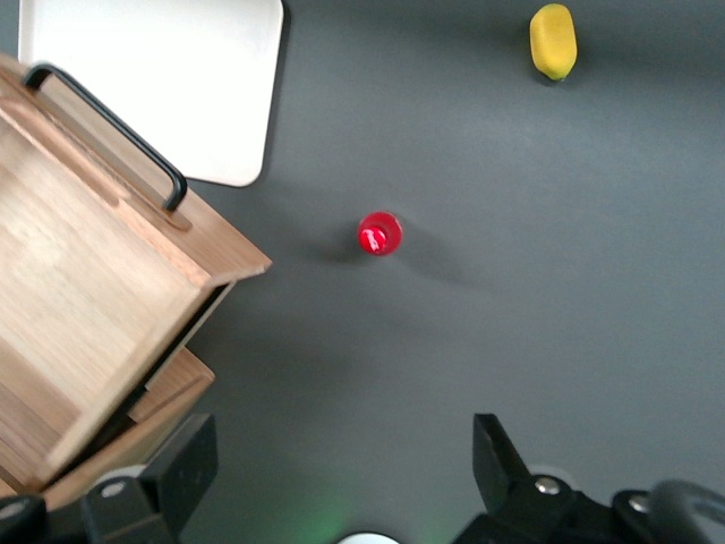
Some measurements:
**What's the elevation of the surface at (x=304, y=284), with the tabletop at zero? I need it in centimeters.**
0.0 centimeters.

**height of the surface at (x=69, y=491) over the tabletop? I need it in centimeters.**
29.7 centimeters.

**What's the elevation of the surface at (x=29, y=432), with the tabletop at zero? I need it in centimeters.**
23.4 centimeters.

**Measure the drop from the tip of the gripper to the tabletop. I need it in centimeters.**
48.0 centimeters.

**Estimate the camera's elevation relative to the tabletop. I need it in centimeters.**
62.3 centimeters.

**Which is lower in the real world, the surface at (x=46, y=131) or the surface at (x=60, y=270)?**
The surface at (x=60, y=270).

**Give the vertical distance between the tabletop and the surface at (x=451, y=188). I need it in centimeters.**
0.0 centimeters.

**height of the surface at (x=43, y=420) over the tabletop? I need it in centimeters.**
22.2 centimeters.

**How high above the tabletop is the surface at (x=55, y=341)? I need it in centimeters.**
21.6 centimeters.

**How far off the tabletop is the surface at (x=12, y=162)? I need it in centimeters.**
21.1 centimeters.

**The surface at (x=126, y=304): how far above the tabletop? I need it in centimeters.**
21.5 centimeters.

